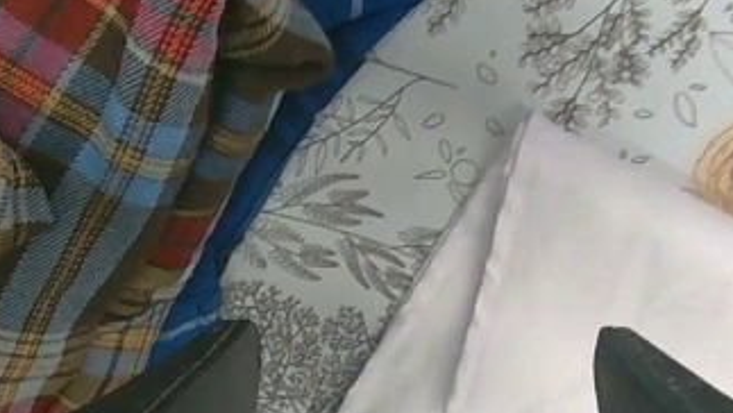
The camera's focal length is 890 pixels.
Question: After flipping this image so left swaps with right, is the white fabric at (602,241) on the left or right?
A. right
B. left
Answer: B. left

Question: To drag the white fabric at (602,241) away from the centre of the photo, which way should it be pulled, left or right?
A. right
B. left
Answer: A. right

